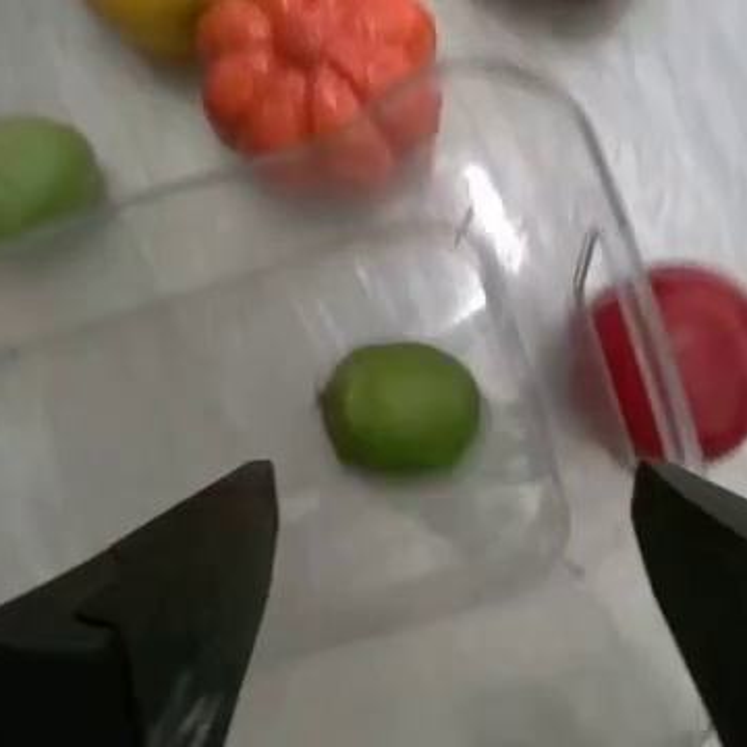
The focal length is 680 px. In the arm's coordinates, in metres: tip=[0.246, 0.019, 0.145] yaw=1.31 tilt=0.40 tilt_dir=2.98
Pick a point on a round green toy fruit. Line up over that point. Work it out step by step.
Round green toy fruit: at (401, 397)
Where the gripper would land: (440, 448)
Offset right in the image ≈ -0.013 m
Offset up in the image ≈ 0.016 m
Image right, in the arm's axes = (cos(yaw), sin(yaw)) = (cos(1.31), sin(1.31)) = (0.258, 0.966)
Image up, in the arm's axes = (-sin(yaw), cos(yaw)) = (-0.966, 0.258)
Move = offset right × image right + offset up × image up = -0.013 × (0.258, 0.966) + 0.016 × (-0.966, 0.258) = (-0.019, -0.008) m
Target = tip + move = (0.246, 0.019) + (-0.019, -0.008) = (0.227, 0.011) m
Length of the move = √((-0.019)² + (-0.008)²) = 0.021 m
Already lined up (within 0.02 m)? 0.021 ≥ 0.02, so no
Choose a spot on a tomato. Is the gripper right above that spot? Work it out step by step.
Tomato: at (714, 320)
Where the gripper would land: (440, 448)
Offset right in the image ≈ 0.082 m
Offset up in the image ≈ 0.039 m
Image right, in the arm's axes = (cos(yaw), sin(yaw)) = (cos(1.31), sin(1.31)) = (0.258, 0.966)
Image up, in the arm's axes = (-sin(yaw), cos(yaw)) = (-0.966, 0.258)
Move = offset right × image right + offset up × image up = 0.082 × (0.258, 0.966) + 0.039 × (-0.966, 0.258) = (-0.017, 0.089) m
Target = tip + move = (0.246, 0.019) + (-0.017, 0.089) = (0.229, 0.108) m
Length of the move = √((-0.017)² + 0.089²) = 0.091 m
Lined up (within 0.02 m)? 0.091 ≥ 0.02, so no
